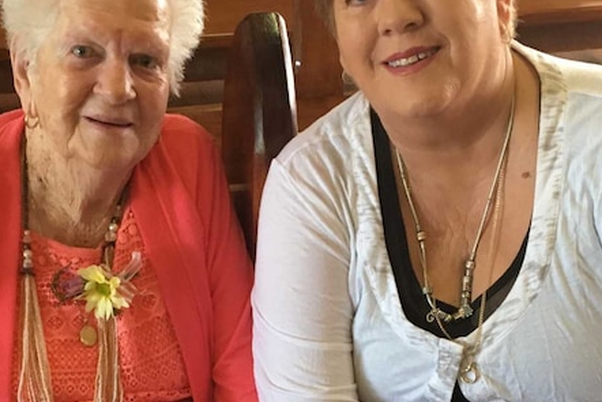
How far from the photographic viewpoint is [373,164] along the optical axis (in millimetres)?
1238

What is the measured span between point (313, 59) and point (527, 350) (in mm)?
1000

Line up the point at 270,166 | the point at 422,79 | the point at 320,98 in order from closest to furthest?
1. the point at 422,79
2. the point at 270,166
3. the point at 320,98

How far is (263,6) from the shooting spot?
273 cm

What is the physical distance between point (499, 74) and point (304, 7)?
0.82m

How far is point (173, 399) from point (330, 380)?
25 centimetres

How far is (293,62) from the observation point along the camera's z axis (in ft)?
6.87

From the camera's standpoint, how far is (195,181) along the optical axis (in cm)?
141

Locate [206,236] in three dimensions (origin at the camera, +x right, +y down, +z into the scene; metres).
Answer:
(-0.12, 0.05, 1.40)

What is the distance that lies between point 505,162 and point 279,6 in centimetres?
160

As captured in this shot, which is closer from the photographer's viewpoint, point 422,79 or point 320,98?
point 422,79

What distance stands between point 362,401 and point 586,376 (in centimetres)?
26

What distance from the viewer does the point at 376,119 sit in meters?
1.27

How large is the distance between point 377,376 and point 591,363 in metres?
0.24

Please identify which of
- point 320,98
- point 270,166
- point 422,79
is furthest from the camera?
point 320,98

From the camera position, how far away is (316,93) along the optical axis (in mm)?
2078

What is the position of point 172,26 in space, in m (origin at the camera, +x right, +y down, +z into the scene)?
(-0.16, -0.22, 1.37)

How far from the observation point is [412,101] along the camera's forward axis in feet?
3.69

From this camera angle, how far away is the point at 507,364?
1.17 meters

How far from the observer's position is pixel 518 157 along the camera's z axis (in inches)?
47.1

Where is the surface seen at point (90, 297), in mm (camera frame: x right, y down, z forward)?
(-256, 117, 1327)

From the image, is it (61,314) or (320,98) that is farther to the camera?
(320,98)

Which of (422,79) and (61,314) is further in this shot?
(61,314)
